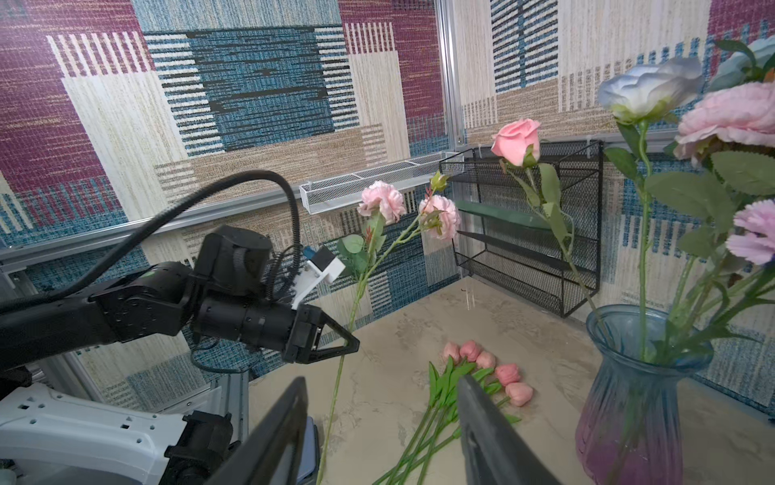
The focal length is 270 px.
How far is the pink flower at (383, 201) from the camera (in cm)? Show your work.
Actual span: about 6.9 cm
Endpoints: (362, 196), (404, 206)
Span in pixels = sqrt((404 - 362)^2 + (206 - 196)^2) = 43 px
Distance from the camera = focal length * actual span / span in pixels = 270 * 6.9 / 43 = 43.3 cm
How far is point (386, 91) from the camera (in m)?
0.733
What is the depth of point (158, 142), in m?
0.559
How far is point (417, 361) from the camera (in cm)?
63.1
